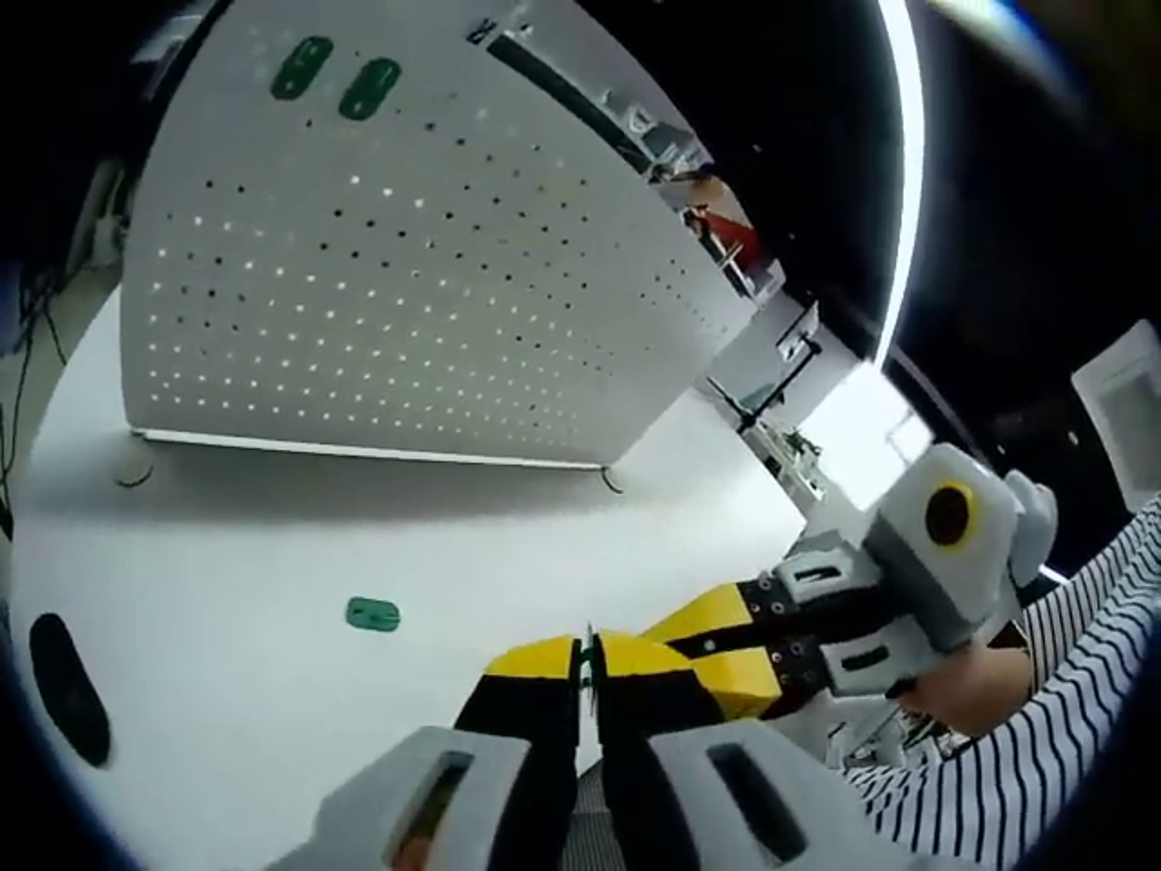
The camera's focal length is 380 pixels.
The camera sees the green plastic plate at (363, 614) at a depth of 0.245 m.
